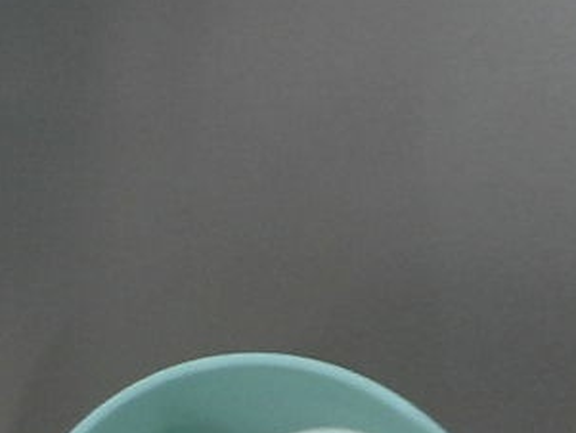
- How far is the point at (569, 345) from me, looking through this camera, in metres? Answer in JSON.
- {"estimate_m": 0.275}
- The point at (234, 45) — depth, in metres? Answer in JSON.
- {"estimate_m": 0.313}
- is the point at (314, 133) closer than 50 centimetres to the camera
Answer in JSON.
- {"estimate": true}
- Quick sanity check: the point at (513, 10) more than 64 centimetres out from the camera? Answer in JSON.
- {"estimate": false}
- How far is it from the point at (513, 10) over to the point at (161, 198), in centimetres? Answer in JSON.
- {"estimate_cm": 13.7}
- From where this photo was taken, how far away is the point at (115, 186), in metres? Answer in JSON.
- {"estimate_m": 0.308}
